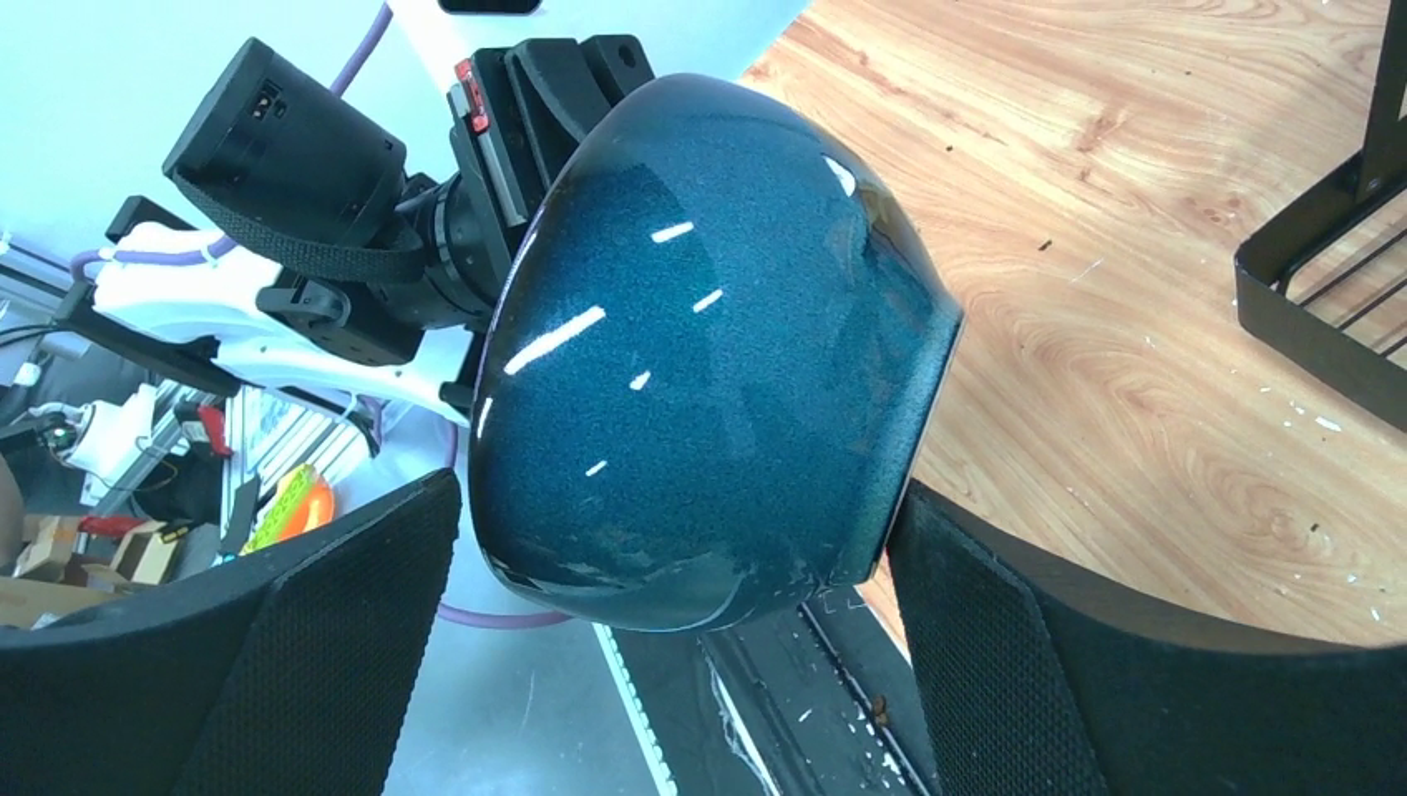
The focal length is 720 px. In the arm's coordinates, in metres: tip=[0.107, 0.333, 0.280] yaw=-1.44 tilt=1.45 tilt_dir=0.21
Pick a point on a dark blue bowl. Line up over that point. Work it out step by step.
Dark blue bowl: at (730, 315)
Spot straight below the gripper: (1003, 683)
Gap right in the image ≈ 0.038 m, ignoring height (the point only appears left of the landing spot because of the viewpoint)
Gap up in the image ≈ 0.005 m
Image right, in the arm's axes = (cos(yaw), sin(yaw)) = (cos(-1.44), sin(-1.44)) = (0.130, -0.991)
Image up, in the arm's axes = (-sin(yaw), cos(yaw)) = (0.991, 0.130)
Move = gap right · image right + gap up · image up = 0.038 · (0.130, -0.991) + 0.005 · (0.991, 0.130) = (0.010, -0.037) m
New position = tip + move = (0.107, 0.333) + (0.010, -0.037) = (0.117, 0.296) m
Length of the move = √(0.010² + (-0.037)²) = 0.038 m
Lined up already (within 0.02 m)? 0.038 ≥ 0.02, so no
